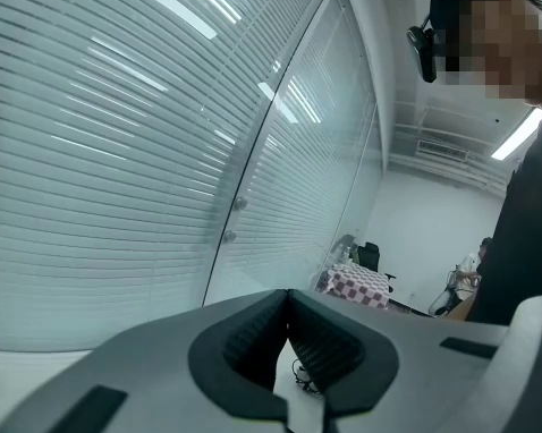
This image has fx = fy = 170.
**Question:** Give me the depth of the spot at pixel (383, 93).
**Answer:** roughly 4.5 ft

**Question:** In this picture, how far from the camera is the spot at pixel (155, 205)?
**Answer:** roughly 1.1 ft

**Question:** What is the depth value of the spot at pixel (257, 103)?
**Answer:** roughly 1.4 ft

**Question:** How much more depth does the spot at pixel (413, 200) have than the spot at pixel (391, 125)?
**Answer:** roughly 2.4 ft

